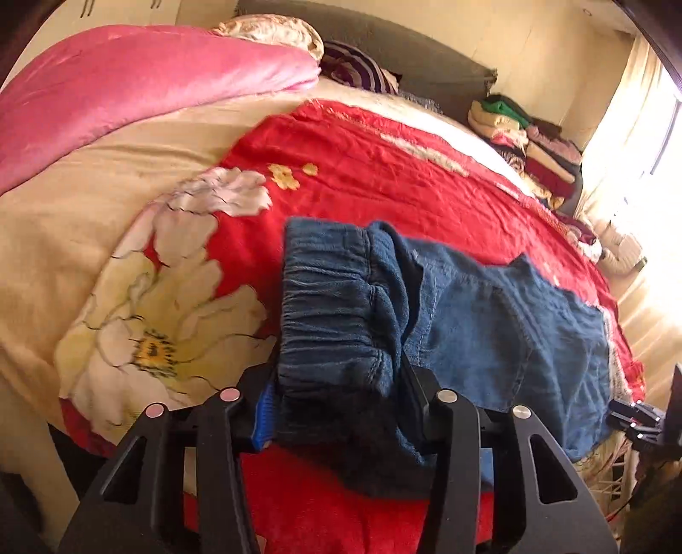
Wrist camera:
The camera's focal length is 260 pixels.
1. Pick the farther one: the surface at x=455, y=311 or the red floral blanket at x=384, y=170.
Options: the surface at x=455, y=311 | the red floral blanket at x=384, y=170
the red floral blanket at x=384, y=170
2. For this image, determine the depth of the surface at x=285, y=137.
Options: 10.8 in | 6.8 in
10.8 in
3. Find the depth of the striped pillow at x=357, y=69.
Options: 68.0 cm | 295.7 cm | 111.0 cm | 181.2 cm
111.0 cm
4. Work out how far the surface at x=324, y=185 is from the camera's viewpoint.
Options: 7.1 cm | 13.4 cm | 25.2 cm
25.2 cm
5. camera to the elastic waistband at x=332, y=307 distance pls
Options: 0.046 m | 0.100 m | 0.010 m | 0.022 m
0.100 m
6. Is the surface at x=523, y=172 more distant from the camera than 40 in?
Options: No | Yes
Yes
